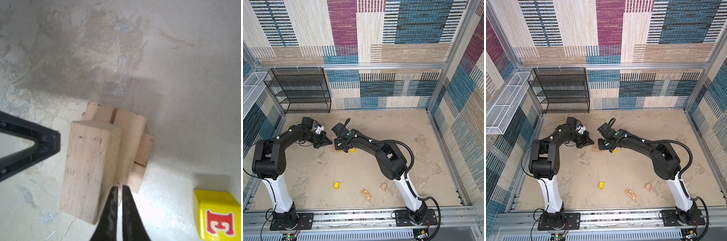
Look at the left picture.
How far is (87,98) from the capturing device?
153mm

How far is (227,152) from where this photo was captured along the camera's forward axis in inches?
4.59

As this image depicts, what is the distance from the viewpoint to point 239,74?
0.368 ft

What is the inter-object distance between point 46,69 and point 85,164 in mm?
136

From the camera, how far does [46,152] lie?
93 millimetres

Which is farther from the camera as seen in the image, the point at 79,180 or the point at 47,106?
the point at 47,106

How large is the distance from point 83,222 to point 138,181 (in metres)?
0.091

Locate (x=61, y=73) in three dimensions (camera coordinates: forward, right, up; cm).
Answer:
(16.2, -7.1, 5.3)

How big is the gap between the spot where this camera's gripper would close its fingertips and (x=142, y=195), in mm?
54

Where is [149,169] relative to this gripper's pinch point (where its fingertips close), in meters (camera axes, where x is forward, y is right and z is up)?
(0.041, 0.030, 0.003)

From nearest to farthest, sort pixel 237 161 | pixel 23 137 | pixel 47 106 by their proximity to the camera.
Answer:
pixel 23 137 < pixel 237 161 < pixel 47 106

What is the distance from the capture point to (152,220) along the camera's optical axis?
0.449 ft

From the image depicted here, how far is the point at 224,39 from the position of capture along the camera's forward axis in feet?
0.374

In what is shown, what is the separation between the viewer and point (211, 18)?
0.116 meters

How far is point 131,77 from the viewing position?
0.451 feet

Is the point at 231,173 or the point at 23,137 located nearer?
the point at 23,137

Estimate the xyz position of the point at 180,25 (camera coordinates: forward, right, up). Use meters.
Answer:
(0.123, 0.054, 0.081)

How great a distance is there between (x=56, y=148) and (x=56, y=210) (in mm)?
117

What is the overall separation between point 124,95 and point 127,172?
0.228ft

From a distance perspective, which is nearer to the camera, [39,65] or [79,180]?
[79,180]

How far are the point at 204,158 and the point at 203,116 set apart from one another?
3.4 centimetres

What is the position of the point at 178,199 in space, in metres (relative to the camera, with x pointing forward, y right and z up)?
(0.129, 0.054, -0.069)

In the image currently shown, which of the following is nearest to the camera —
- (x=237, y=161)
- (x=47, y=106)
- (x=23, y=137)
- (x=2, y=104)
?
(x=23, y=137)

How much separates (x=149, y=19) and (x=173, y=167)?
135mm

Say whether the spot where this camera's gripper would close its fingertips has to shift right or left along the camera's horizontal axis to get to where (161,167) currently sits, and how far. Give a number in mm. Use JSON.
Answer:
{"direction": "right", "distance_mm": 41}

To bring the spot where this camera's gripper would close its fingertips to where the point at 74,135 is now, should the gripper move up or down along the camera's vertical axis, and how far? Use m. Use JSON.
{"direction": "up", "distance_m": 0.040}

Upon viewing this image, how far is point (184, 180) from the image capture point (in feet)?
0.417
